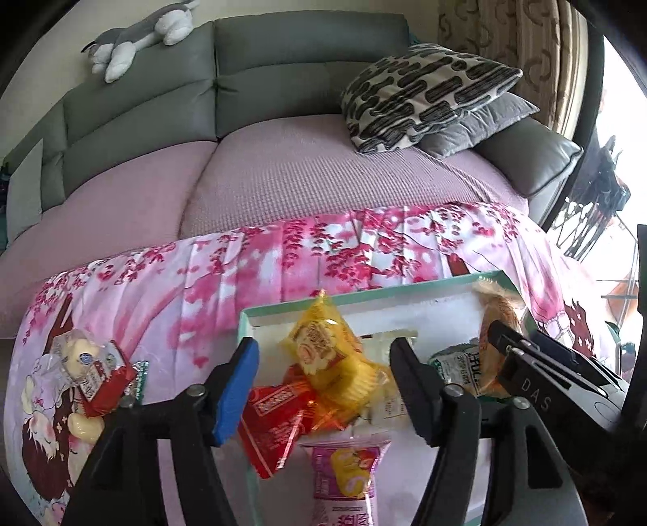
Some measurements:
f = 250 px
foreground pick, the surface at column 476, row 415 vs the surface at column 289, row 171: the surface at column 476, row 415
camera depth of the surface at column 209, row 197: 39.7 cm
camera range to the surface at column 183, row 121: 62.4 cm
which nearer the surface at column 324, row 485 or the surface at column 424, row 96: the surface at column 324, row 485
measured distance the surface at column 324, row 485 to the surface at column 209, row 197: 44.3 cm
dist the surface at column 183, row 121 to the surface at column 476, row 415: 96.1 cm
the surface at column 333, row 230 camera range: 31.5 cm
